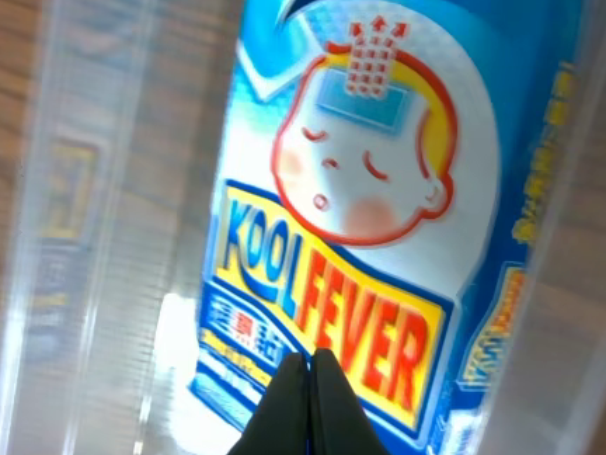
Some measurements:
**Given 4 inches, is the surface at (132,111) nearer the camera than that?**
nope

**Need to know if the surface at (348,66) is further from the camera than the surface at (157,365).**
nope

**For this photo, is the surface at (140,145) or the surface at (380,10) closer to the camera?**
surface at (380,10)

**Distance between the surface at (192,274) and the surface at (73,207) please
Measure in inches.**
2.3

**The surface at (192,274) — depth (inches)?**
8.0

